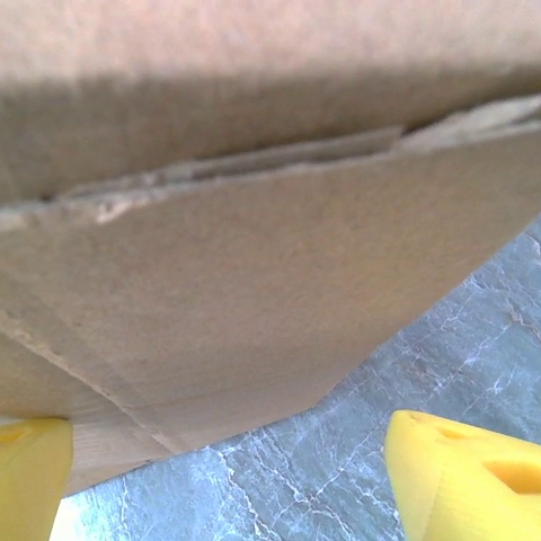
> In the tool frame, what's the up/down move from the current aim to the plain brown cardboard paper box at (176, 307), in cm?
up: 4.2 cm
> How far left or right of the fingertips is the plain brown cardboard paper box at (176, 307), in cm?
left: 0.7 cm
